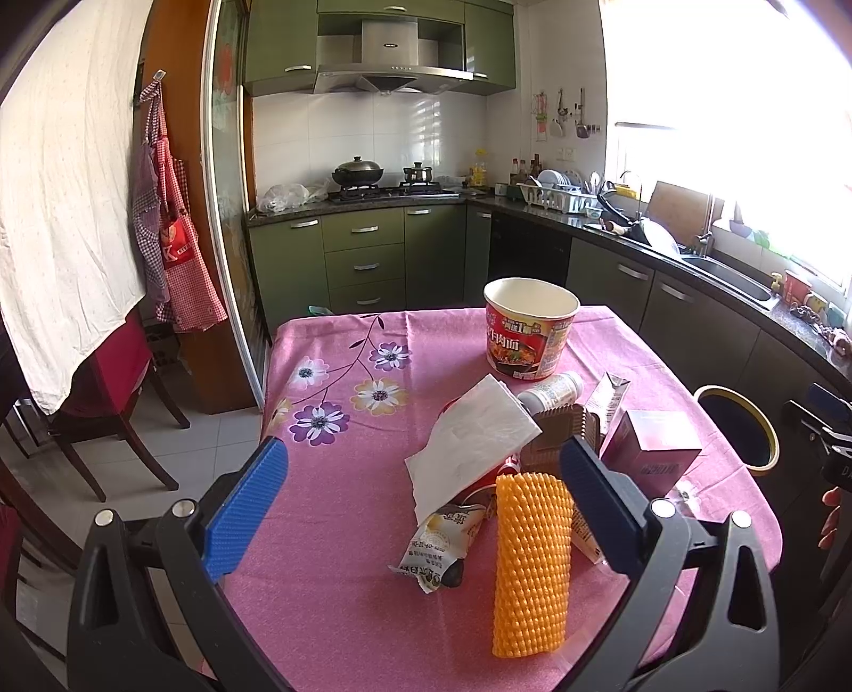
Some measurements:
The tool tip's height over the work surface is 17.4 cm.
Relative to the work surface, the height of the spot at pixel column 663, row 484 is 2.5 cm.
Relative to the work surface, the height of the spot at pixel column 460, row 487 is 5.2 cm.
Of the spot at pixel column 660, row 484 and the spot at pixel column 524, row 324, the spot at pixel column 524, row 324 is higher.
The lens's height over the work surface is 27.3 cm.
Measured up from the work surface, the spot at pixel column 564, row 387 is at 4.2 cm.
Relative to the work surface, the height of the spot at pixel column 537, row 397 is 4.3 cm.
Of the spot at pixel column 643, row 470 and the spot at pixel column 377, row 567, the spot at pixel column 377, row 567 is lower.
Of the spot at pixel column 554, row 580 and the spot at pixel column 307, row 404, the spot at pixel column 307, row 404 is lower.
